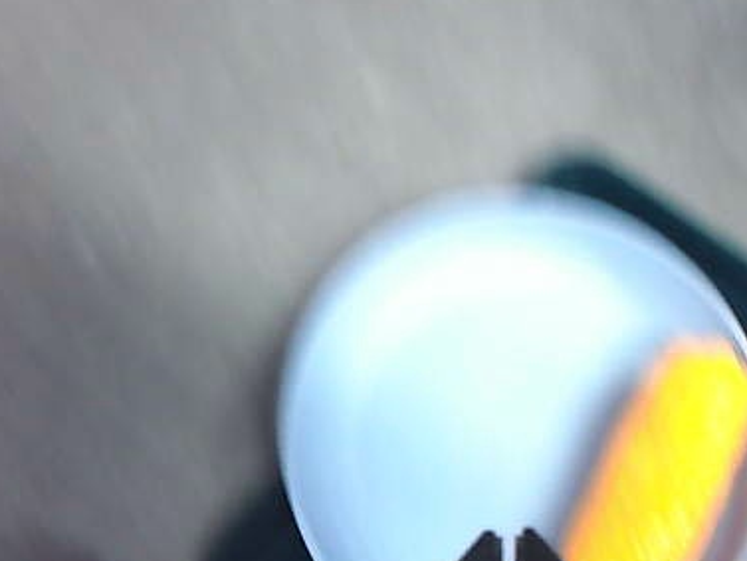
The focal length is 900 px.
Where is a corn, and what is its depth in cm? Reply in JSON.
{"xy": [650, 506], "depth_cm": 34.5}
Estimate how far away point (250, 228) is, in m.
0.42
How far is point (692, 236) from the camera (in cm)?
43.7
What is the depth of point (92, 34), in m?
0.45
